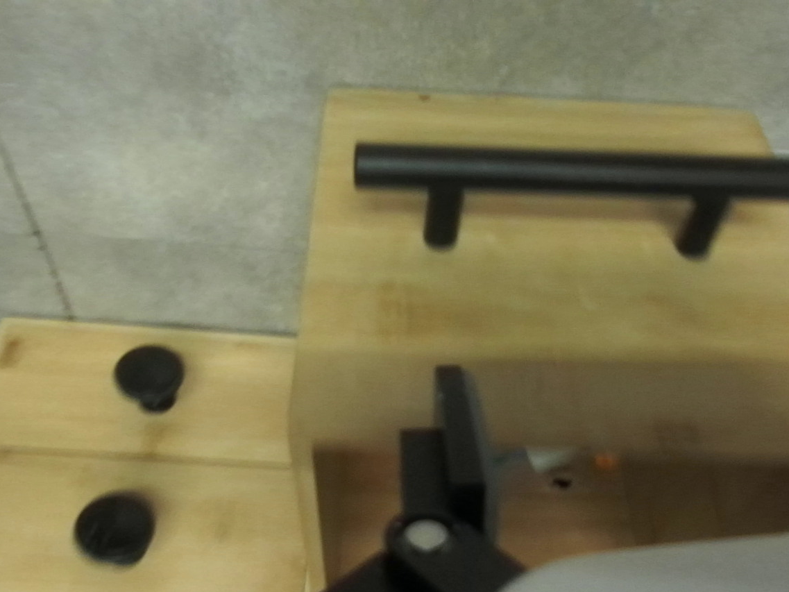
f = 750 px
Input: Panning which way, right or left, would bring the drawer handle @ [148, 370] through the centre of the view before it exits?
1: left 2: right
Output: 1
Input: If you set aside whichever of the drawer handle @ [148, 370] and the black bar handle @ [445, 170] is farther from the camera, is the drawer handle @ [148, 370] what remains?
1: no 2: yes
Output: 1
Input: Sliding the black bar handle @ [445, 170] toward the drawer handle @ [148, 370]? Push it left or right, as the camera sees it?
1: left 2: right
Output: 1
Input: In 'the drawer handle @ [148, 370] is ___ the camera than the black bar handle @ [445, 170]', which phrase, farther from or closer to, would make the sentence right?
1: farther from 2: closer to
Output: 1
